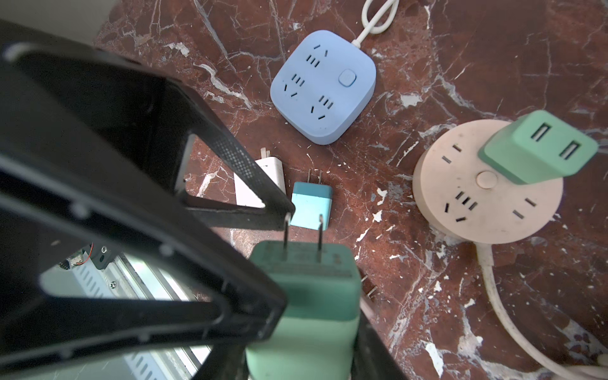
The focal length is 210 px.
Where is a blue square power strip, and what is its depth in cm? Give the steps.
Location: (324, 83)
Edges: (288, 57), (359, 114)
Size in the image = √((359 − 288)² + (114 − 57)²) = 91 px
Physical size ≈ 10.2 cm
Distance = focal length × physical size ÷ size in the image = 210 × 10.2 ÷ 91 = 23.5 cm
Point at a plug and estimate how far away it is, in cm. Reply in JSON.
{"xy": [539, 149], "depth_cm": 13.8}
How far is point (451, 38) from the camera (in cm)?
22.9
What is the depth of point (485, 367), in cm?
19.3
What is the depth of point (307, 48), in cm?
24.1
